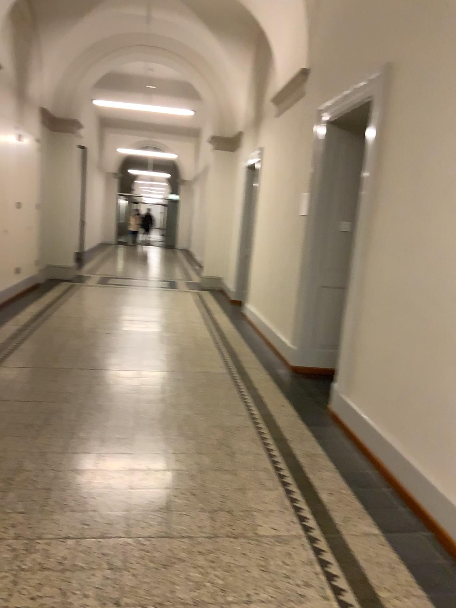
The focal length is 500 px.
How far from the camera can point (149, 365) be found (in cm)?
466

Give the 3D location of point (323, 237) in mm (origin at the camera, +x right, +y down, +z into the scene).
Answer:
(898, -560, 4719)

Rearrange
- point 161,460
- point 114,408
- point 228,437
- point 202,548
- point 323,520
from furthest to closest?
point 114,408 > point 228,437 > point 161,460 > point 323,520 > point 202,548

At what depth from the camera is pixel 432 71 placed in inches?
115

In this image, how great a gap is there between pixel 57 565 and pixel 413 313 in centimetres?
222

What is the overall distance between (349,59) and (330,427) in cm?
308

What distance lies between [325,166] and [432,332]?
2.41 meters

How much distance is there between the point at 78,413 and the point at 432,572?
2346 millimetres

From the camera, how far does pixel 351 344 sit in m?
3.81

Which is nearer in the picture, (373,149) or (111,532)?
(111,532)

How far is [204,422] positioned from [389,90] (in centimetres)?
263

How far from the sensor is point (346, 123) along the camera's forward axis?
14.7 ft

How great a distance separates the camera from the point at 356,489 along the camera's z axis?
9.04 ft

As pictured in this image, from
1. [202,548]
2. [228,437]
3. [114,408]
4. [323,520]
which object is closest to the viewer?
[202,548]

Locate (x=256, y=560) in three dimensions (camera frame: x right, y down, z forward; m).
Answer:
(0.12, 1.11, 2.13)

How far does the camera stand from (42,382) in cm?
403

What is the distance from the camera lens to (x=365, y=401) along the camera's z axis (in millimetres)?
3510

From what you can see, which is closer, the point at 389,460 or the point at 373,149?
the point at 389,460

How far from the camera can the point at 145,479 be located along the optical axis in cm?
268

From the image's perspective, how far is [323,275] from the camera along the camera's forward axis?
4.76m

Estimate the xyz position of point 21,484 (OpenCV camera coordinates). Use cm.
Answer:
(-104, 94, 254)

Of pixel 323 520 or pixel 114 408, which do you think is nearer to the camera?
pixel 323 520

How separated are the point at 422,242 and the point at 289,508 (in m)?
1.63
